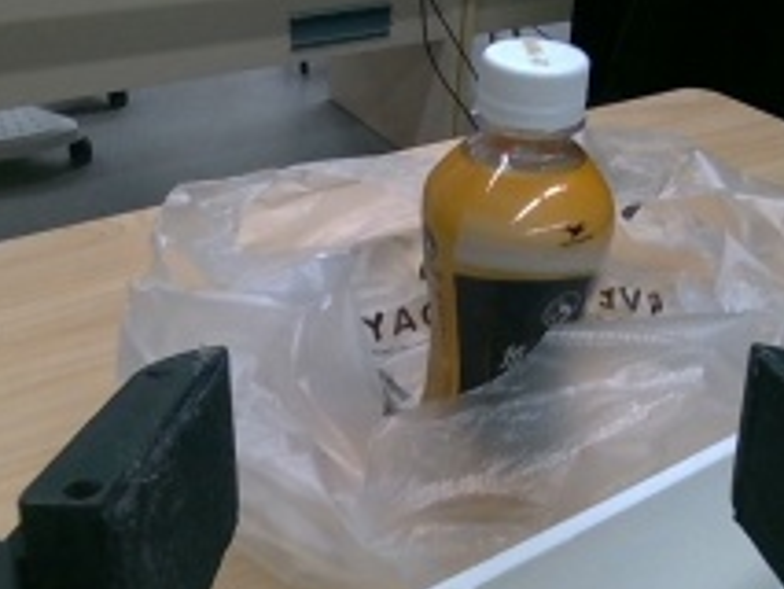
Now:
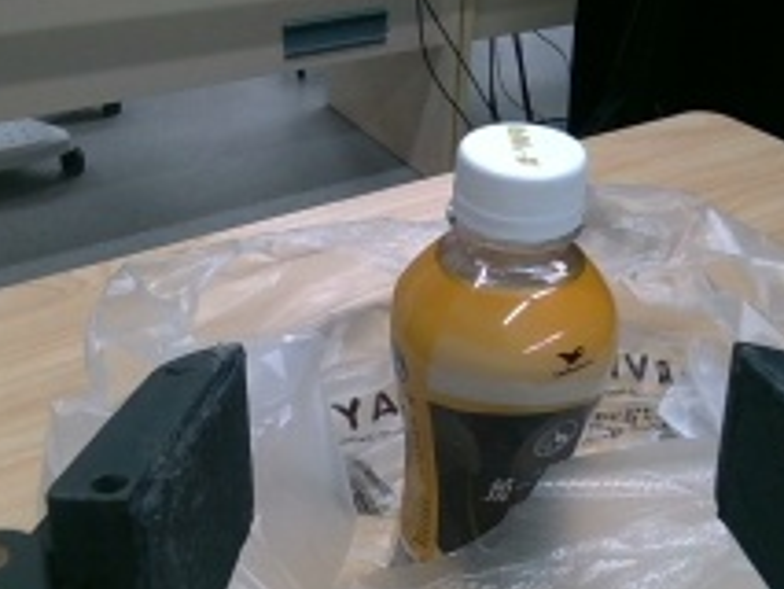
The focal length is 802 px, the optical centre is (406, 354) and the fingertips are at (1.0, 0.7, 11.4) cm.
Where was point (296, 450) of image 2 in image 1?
[335, 336]
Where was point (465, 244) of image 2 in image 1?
[488, 137]
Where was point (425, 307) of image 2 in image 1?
[451, 192]
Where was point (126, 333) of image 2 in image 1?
[185, 241]
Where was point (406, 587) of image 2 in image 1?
[437, 417]
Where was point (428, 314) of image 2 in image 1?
[454, 197]
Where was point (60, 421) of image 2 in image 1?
[138, 298]
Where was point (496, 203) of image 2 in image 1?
[514, 97]
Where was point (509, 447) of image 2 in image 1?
[521, 312]
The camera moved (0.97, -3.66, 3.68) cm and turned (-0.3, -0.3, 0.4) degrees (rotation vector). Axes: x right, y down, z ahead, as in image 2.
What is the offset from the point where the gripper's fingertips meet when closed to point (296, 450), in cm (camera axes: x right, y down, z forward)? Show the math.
Same point in image 1: (335, 336)
Lens distortion: small
Corrected for the turn = (335, 336) rotated by (0.3, 0.3, -0.4) degrees = (339, 332)
Parallax in y = 332 - 450 = -118 px
Pixels from centre = 332 - 354 = -22 px
Depth = (focal length · move down - pixels from centre · move ahead) / parallax = (802 · (-3.66) - (-22) · 3.68) / (-118) = (-2935.32 - (-80.96)) / (-118) = -2854.36 / (-118) = 24.2 cm
Right of the camera = (x - centre x) · depth / focal length = (296 - 406) · 24.2 / 802 = -3.3 cm
Down from the camera = (y - centre y) · depth / focal length = (450 - 354) · 24.2 / 802 = 2.9 cm
Offset = (right, down, depth) - fingertips = (-3.3, 2.9, 24.2) - (1.0, 0.7, 11.4) = (-4.3, 2.2, 12.8) cm
Between the fingers? no
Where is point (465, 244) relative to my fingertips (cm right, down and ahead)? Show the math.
Same point in image 1: (488, 137)
Lens distortion: small
Corrected for the turn = (488, 137) rotated by (0.3, 0.3, -0.4) degrees = (491, 132)
Parallax in y = 132 - 244 = -112 px
Pixels from centre = 132 - 354 = -222 px
Depth = (focal length · move down - pixels from centre · move ahead) / parallax = (802 · (-3.66) - (-222) · 3.68) / (-112) = (-2935.32 - (-816.96)) / (-112) = -2118.36 / (-112) = 18.9 cm
Right of the camera = (x - centre x) · depth / focal length = (465 - 406) · 18.9 / 802 = 1.4 cm
Down from the camera = (y - centre y) · depth / focal length = (244 - 354) · 18.9 / 802 = -2.6 cm
Offset = (right, down, depth) - fingertips = (1.4, -2.6, 18.9) - (1.0, 0.7, 11.4) = (0.4, -3.3, 7.5) cm
Between the fingers? no
